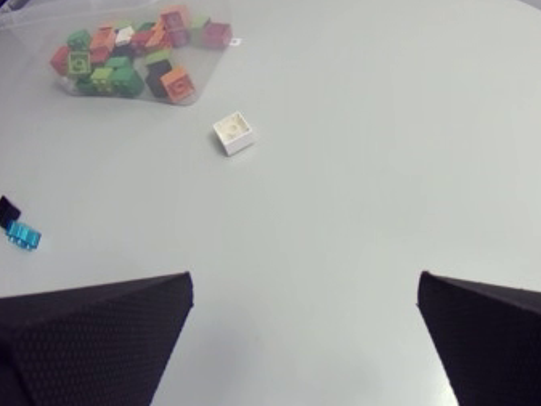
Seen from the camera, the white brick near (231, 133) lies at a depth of 0.37 m.
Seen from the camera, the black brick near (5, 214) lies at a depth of 0.37 m.
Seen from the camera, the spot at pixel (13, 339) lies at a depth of 0.05 m.
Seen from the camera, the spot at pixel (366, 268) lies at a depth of 0.31 m.
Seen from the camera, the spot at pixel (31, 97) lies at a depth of 0.50 m.
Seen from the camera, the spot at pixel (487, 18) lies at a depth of 0.43 m.
